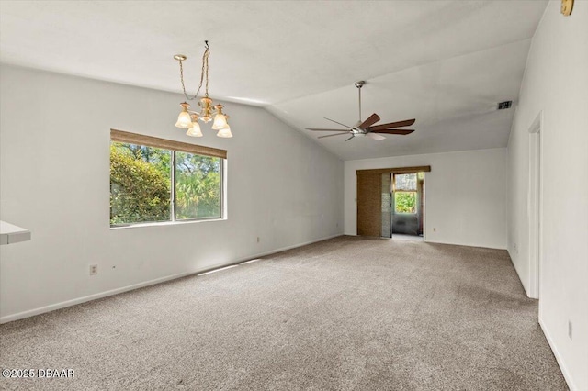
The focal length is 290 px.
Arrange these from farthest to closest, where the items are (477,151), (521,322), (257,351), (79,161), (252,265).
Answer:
(477,151) > (252,265) > (79,161) > (521,322) > (257,351)

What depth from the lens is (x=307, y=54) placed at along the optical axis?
126 inches

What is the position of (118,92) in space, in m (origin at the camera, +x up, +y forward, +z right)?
(1.28, 3.62, -2.19)

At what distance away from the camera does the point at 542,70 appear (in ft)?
9.01

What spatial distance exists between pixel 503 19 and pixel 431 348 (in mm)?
2973

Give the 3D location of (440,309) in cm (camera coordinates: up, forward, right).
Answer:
(-121, 307, 154)

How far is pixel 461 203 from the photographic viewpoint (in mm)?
7172

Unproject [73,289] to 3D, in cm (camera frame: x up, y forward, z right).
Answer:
(-105, 325, -246)

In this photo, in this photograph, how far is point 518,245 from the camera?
4.40 meters

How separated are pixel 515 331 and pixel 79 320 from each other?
13.3 ft

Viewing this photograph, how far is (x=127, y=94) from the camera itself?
3711mm

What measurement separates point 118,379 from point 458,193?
754 cm

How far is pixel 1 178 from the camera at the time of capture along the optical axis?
2.79 m

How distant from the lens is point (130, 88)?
3736 mm

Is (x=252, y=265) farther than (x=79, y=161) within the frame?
Yes

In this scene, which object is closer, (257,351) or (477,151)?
(257,351)

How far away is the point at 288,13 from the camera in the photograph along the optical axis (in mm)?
2379

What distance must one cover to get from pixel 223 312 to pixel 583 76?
11.0 feet

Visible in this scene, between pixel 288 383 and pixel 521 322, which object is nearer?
pixel 288 383

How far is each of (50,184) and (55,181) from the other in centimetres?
6

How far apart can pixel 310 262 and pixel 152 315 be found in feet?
9.33

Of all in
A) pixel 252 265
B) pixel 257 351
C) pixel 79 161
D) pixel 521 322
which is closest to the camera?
pixel 257 351

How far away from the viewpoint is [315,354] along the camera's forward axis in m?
2.23
